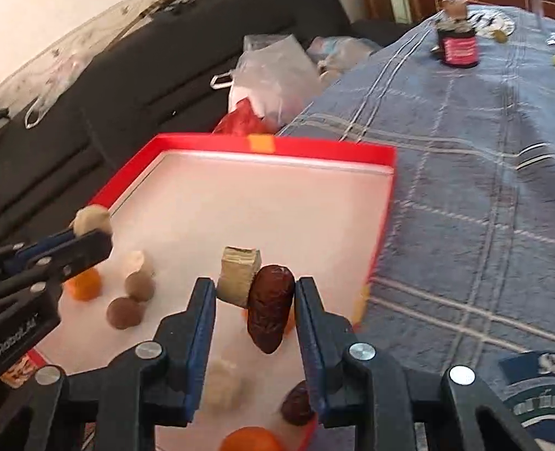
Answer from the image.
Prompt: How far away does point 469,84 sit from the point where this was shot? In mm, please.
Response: 327

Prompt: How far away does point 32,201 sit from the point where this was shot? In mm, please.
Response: 846

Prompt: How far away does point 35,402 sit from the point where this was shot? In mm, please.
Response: 53

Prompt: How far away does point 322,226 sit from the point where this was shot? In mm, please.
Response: 252

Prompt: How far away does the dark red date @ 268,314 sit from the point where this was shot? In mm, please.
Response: 119

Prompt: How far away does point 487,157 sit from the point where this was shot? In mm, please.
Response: 248

